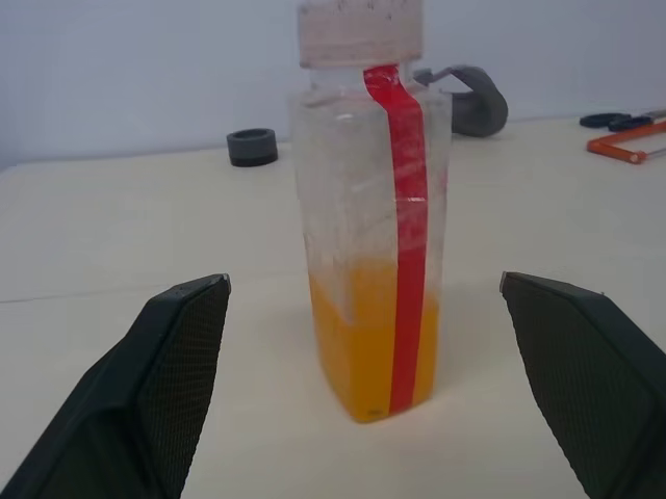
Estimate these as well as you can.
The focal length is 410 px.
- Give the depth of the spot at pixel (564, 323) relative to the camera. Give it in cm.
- 7.8 centimetres
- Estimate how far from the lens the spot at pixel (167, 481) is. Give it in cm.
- 6.7 centimetres
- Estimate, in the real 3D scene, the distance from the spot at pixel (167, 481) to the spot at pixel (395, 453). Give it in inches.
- 4.9 inches
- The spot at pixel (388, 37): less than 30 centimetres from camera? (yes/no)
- Yes
